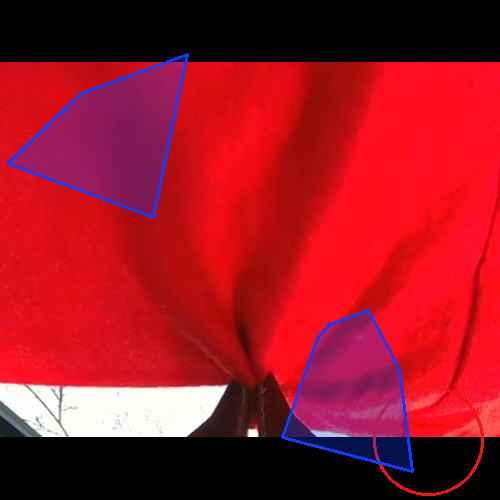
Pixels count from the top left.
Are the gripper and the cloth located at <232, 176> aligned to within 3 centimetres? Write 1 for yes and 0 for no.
0
